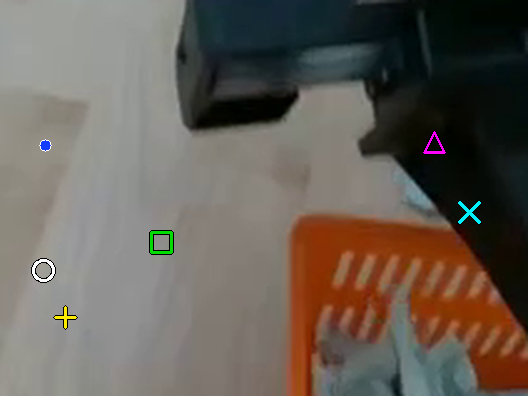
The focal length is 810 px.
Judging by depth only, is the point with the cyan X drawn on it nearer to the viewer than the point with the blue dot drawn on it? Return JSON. {"result": true}
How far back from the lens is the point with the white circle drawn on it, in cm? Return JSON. {"result_cm": 28.1}
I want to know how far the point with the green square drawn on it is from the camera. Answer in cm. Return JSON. {"result_cm": 29.8}
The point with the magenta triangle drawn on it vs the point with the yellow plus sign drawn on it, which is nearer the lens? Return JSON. {"result": "point with the magenta triangle drawn on it"}
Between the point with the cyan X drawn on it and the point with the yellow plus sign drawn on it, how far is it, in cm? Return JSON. {"result_cm": 13.9}
